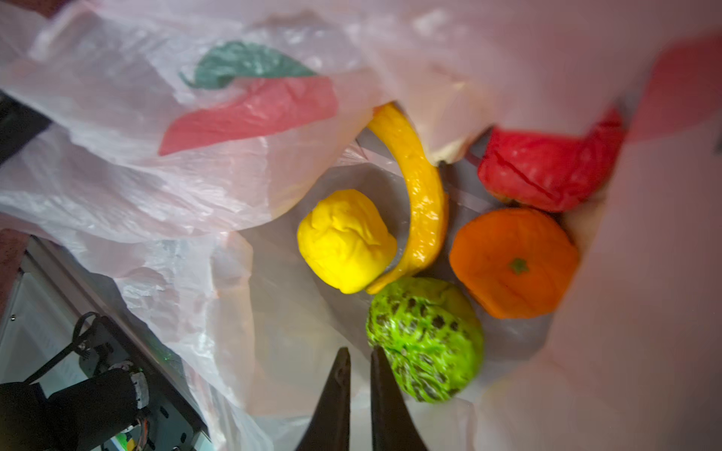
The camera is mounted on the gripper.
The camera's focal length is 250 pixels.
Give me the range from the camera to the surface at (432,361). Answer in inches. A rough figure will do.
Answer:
around 6 in
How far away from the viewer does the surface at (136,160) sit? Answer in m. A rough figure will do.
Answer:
around 0.08 m
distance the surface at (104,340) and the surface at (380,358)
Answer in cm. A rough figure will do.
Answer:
around 40 cm
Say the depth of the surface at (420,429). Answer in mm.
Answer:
around 188 mm
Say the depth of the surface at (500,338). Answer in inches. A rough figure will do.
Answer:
around 7 in
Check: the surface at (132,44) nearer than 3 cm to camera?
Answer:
no
